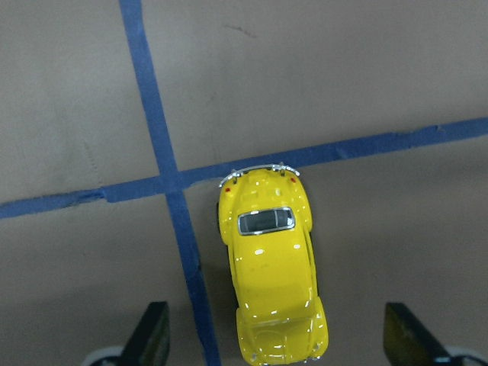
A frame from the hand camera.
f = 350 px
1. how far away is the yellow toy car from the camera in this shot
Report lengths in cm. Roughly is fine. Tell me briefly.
The yellow toy car is at a depth of 17 cm.
